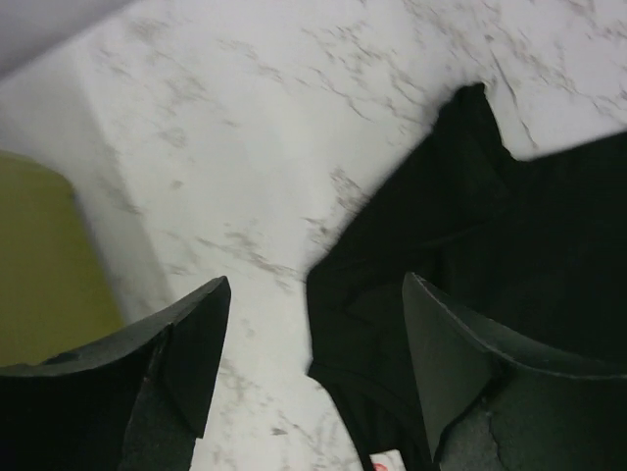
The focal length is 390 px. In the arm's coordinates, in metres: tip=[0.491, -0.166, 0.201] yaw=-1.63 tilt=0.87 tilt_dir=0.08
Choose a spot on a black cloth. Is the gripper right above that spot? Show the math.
Black cloth: at (519, 239)
Where the gripper would land: (353, 254)
Offset right in the image ≈ 0.135 m
Offset up in the image ≈ 0.012 m
Image right, in the arm's axes = (cos(yaw), sin(yaw)) = (cos(-1.63), sin(-1.63)) = (-0.059, -0.998)
Image up, in the arm's axes = (-sin(yaw), cos(yaw)) = (0.998, -0.059)
Move = offset right × image right + offset up × image up = 0.135 × (-0.059, -0.998) + 0.012 × (0.998, -0.059) = (0.004, -0.135) m
Target = tip + move = (0.491, -0.166) + (0.004, -0.135) = (0.495, -0.301) m
Distance to move = √(0.004² + (-0.135)²) = 0.135 m
Lined up (within 0.02 m)? 0.135 ≥ 0.02, so no
